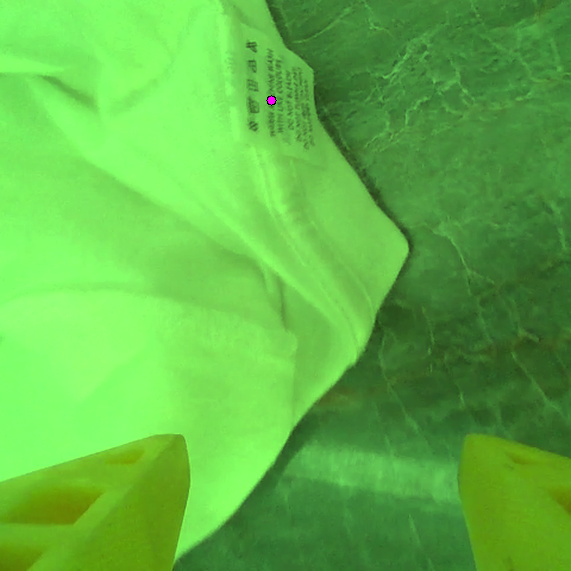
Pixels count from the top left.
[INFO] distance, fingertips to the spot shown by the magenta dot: 3.2 inches
